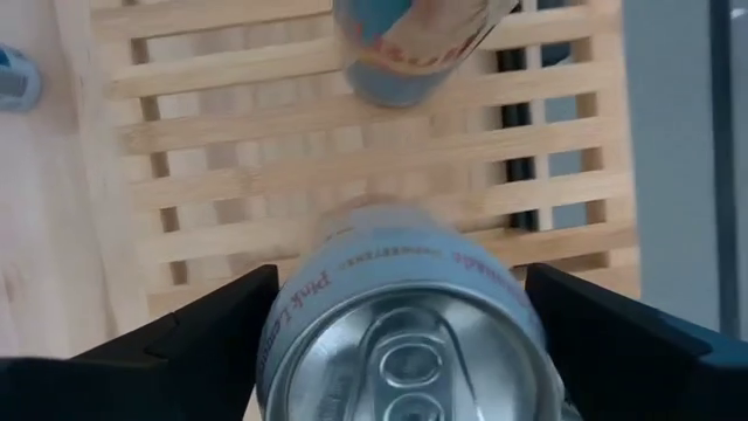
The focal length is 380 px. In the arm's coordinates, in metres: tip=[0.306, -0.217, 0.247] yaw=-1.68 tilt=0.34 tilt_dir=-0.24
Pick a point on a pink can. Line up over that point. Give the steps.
Pink can: pixel (402, 333)
Spot straight below the gripper: (407, 276)
Gap right in the picture ≈ -0.006 m
Gap up in the picture ≈ -0.004 m
Picture right, in the arm's axes = (cos(yaw), sin(yaw)) = (cos(-1.68), sin(-1.68)) = (-0.109, -0.994)
Picture up, in the arm's axes = (-sin(yaw), cos(yaw)) = (0.994, -0.109)
Move = gap right × picture right + gap up × picture up = -0.006 × (-0.109, -0.994) + (-0.004) × (0.994, -0.109) = (-0.003, 0.006) m
Goal = tip + move = (0.306, -0.217) + (-0.003, 0.006) = (0.303, -0.211) m
Distance to move = √((-0.003)² + 0.006²) = 0.007 m
Lined up before moving (within 0.02 m)? 0.007 < 0.02, so yes
